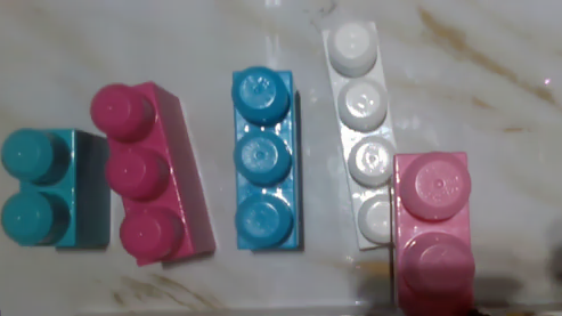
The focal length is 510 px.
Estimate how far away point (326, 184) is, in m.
0.308
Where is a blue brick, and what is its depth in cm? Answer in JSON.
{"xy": [267, 153], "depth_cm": 25.2}
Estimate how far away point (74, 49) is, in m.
0.311
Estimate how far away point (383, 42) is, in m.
0.309
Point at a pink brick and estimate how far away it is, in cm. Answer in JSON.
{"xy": [165, 229], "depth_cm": 25.3}
